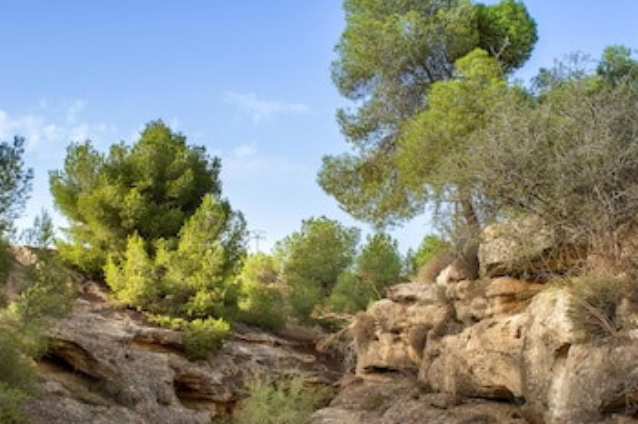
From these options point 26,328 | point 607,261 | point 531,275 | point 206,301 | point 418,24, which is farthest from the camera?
point 206,301

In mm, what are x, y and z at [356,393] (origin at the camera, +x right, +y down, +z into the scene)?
(790, 3869, 16316)

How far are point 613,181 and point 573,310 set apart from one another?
2.55 m

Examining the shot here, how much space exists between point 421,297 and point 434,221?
5.81ft

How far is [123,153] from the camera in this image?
28.9 m

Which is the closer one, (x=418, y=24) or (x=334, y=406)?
(x=334, y=406)

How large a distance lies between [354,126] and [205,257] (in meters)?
7.74

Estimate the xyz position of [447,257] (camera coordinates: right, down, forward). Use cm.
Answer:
(289, 104, 1758)

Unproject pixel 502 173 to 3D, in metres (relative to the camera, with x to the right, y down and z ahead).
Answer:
(2.86, -0.59, 12.27)

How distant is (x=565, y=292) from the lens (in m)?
10.2

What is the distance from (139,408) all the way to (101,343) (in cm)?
228

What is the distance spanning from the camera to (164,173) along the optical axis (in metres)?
29.1

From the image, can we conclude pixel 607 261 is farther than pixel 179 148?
No

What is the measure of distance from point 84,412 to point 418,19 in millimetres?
13378

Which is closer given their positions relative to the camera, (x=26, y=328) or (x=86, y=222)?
(x=26, y=328)

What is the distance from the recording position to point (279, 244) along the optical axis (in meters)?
36.5

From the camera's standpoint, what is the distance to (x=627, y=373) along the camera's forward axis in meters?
8.41

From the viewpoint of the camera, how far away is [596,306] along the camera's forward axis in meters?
9.52

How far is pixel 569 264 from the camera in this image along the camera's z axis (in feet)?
37.6

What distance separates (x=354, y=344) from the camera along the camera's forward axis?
19.7 m

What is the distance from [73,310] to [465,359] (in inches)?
587

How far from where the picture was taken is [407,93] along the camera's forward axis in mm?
21687

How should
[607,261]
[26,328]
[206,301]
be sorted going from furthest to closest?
[206,301], [26,328], [607,261]
